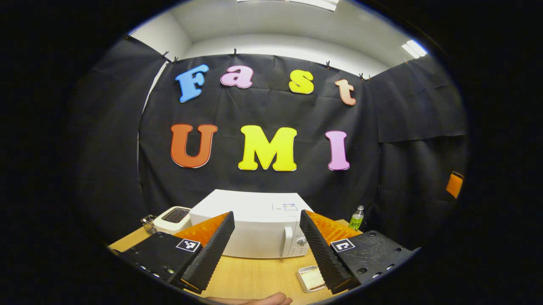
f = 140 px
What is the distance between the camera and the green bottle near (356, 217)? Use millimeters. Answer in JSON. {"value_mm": 473}
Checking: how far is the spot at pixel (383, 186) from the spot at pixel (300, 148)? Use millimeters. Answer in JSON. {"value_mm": 756}
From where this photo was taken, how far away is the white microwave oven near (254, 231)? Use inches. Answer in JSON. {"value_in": 13.6}
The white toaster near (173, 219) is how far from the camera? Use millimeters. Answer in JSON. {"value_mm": 367}
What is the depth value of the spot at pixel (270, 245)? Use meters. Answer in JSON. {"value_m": 0.353}
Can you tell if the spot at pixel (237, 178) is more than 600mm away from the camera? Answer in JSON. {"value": true}
